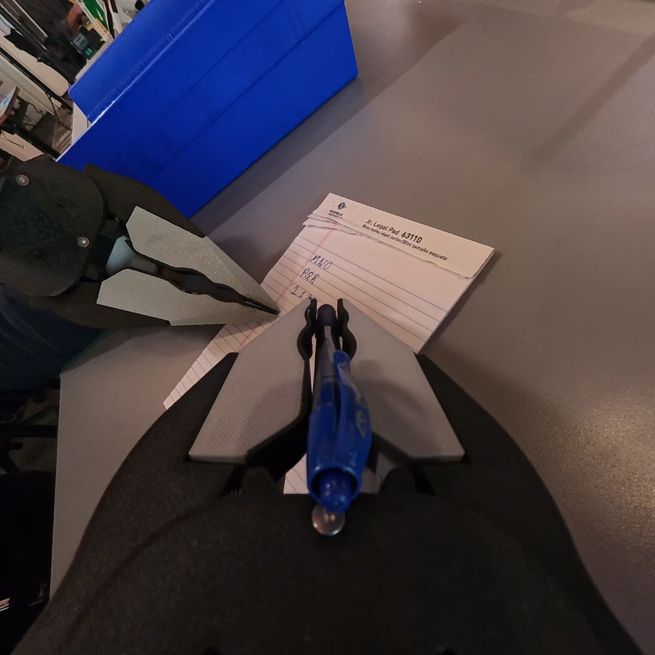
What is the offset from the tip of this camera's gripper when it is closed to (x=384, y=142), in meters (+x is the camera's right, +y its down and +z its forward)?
(0.045, -0.131, 0.062)

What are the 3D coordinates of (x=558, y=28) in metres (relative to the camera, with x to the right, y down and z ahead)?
(0.154, -0.199, 0.183)

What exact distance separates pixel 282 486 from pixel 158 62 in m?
0.294

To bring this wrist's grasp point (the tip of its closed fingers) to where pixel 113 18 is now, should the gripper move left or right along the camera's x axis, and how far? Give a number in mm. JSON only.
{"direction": "left", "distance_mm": 736}

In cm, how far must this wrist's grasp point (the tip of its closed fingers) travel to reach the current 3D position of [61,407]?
30.8

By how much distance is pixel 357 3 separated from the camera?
31.8 cm

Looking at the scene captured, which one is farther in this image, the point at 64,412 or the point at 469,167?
the point at 64,412

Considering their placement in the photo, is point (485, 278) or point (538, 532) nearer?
point (538, 532)

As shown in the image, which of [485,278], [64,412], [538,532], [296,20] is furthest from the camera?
[64,412]

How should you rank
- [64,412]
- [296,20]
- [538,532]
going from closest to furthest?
[538,532] → [296,20] → [64,412]

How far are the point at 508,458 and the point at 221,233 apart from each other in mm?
276

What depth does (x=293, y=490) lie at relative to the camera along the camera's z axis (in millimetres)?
147

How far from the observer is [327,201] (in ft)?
0.714

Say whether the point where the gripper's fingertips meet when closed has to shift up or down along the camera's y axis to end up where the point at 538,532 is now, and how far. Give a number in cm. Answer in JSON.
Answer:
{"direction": "down", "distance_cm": 5.3}

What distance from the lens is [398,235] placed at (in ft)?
0.581

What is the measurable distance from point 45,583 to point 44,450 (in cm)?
190.8

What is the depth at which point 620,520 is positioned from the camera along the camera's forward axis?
0.096 m

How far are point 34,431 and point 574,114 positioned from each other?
178.7cm

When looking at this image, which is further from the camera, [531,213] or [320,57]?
[320,57]

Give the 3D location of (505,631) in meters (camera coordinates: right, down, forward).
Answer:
(0.025, 0.042, 0.038)

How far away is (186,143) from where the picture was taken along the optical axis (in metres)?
0.242

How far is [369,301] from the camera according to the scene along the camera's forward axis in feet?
0.552

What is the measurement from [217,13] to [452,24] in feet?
0.623

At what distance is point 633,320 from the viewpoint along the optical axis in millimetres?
113

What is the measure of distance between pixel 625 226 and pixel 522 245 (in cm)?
4.0

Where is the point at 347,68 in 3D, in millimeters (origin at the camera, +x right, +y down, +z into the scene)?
(18, -238, 253)

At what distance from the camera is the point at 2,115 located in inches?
100.37
